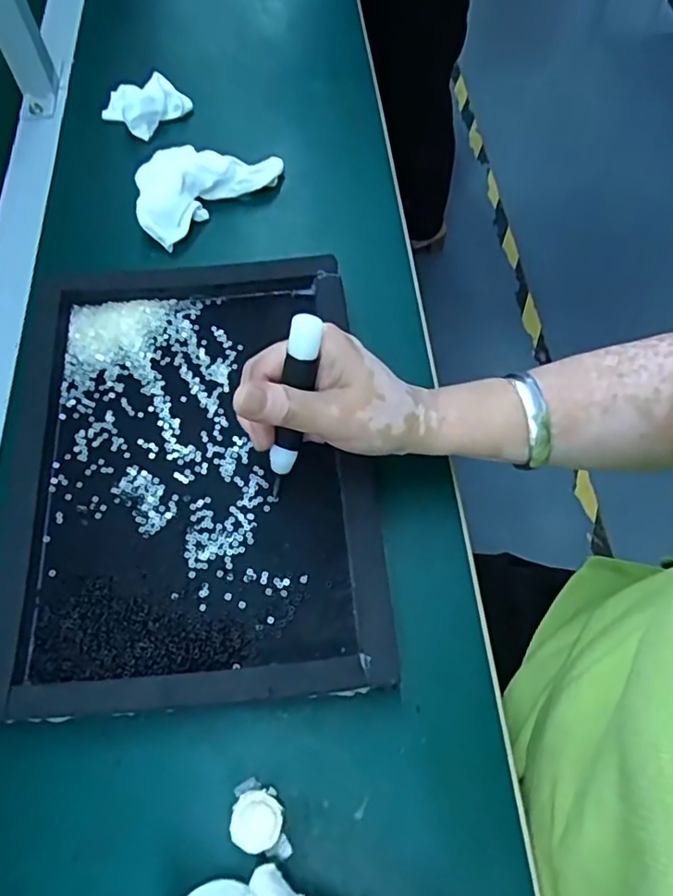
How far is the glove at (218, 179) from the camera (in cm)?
50.4
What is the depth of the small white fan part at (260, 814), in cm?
29.2
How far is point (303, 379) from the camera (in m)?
0.325
